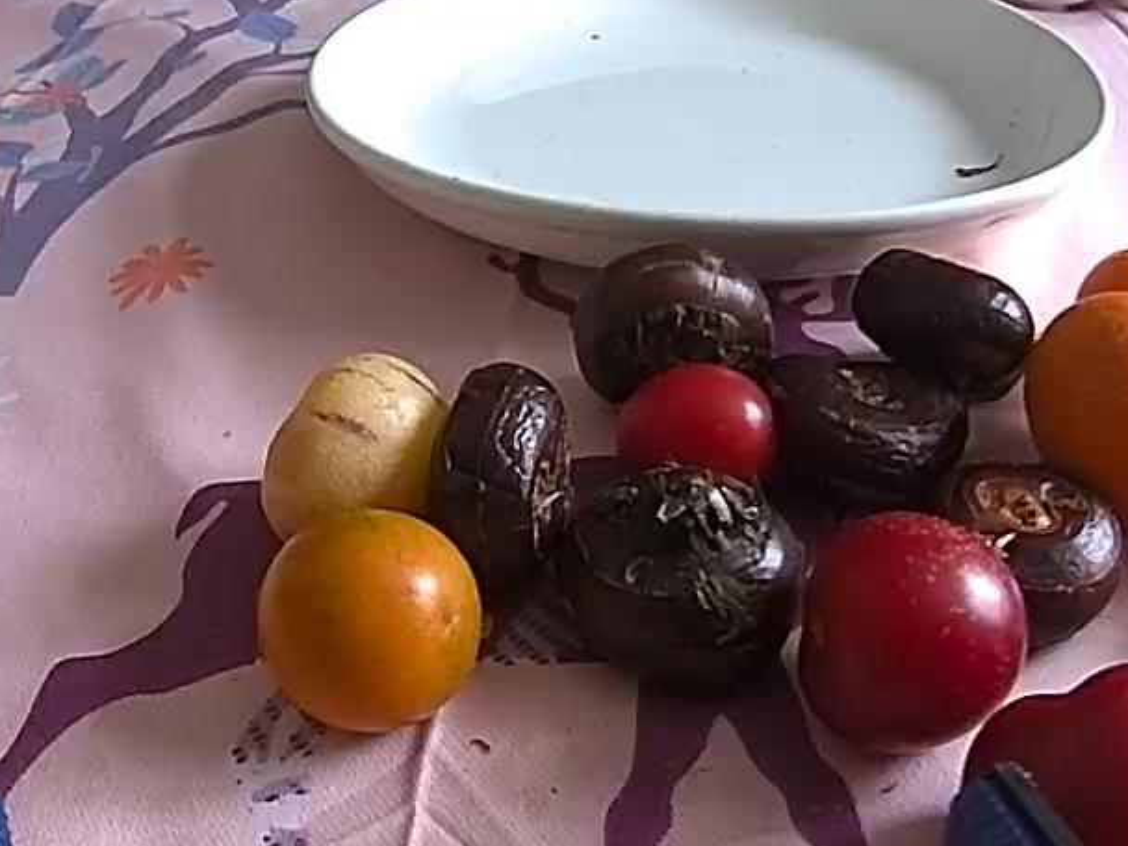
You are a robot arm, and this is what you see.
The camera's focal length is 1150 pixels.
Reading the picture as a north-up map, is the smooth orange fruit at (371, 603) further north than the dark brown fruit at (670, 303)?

no

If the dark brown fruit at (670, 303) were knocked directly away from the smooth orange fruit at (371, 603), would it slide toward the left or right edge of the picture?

right

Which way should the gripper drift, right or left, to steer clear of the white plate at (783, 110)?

left

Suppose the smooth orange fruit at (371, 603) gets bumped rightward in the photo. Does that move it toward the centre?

yes

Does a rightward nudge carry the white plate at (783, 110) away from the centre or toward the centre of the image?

away from the centre

